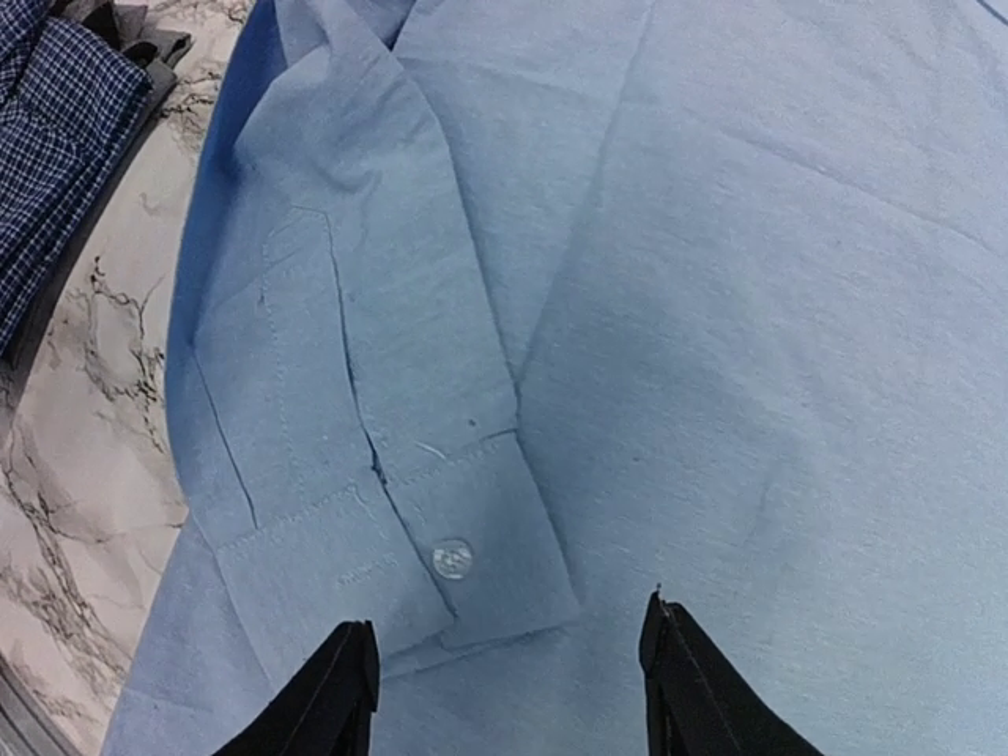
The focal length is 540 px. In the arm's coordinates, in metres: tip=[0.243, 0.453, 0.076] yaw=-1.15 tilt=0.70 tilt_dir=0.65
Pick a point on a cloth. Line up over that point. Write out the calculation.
Cloth: pixel (704, 229)
Going straight down, the gripper lands at: (533, 594)
Offset right in the picture ≈ 0.060 m
Offset up in the picture ≈ 0.109 m
Picture right, in the arm's axes = (cos(yaw), sin(yaw)) = (cos(-1.15), sin(-1.15)) = (0.408, -0.913)
Picture up, in the arm's axes = (-sin(yaw), cos(yaw)) = (0.913, 0.408)
Move = offset right * picture right + offset up * picture up = 0.060 * (0.408, -0.913) + 0.109 * (0.913, 0.408) = (0.124, -0.010) m
New position = tip + move = (0.243, 0.453) + (0.124, -0.010) = (0.367, 0.443) m
Distance to move = sqrt(0.124^2 + (-0.010)^2) = 0.124 m
Lined up before the move (within 0.02 m)? 0.124 >= 0.02, so no
